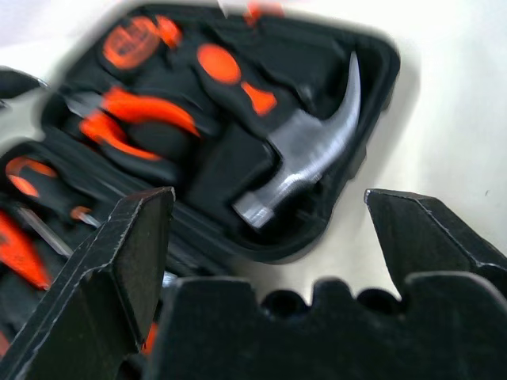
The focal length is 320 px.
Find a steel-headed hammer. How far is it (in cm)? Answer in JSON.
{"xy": [305, 163], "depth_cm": 15.0}
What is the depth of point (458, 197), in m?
0.135
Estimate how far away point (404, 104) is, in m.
0.158
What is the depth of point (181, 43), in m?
0.214
